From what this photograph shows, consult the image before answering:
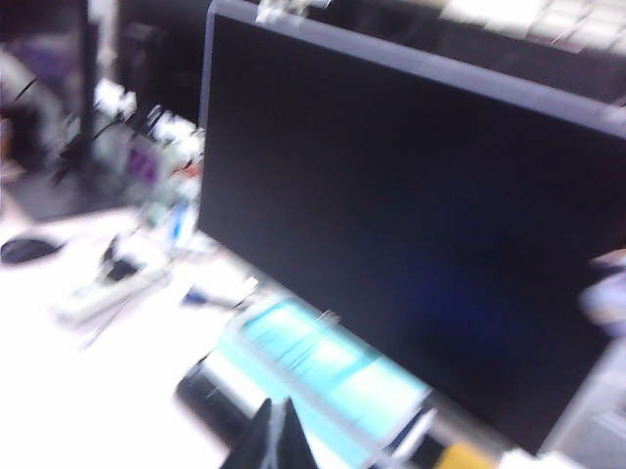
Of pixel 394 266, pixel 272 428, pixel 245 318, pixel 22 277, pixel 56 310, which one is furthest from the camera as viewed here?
pixel 22 277

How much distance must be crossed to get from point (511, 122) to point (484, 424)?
30.4cm

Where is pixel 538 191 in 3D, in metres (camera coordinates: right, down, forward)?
(0.177, -0.034, 0.360)

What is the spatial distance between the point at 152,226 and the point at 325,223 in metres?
0.627

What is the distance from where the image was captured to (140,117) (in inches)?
43.57

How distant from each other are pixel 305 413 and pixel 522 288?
0.988ft

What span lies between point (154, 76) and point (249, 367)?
84.5cm

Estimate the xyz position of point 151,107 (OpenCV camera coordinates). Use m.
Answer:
(-0.431, -0.322, 1.149)

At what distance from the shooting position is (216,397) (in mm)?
598

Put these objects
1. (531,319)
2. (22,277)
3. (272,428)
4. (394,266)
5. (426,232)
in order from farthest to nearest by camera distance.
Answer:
1. (22,277)
2. (394,266)
3. (426,232)
4. (531,319)
5. (272,428)

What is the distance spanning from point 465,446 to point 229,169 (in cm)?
44.2

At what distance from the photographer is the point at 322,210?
517mm

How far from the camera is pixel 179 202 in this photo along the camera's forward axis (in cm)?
102.2

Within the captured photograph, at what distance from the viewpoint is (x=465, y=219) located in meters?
0.406

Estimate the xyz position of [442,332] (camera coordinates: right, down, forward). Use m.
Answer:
(0.128, 0.103, 0.459)

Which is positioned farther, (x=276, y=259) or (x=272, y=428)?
(x=276, y=259)

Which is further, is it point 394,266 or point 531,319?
point 394,266

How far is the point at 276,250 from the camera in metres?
0.590

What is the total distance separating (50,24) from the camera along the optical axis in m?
0.882

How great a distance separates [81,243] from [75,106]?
29.2 cm

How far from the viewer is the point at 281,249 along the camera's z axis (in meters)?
0.583

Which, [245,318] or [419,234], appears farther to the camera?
[245,318]

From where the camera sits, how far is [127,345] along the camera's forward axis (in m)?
0.706
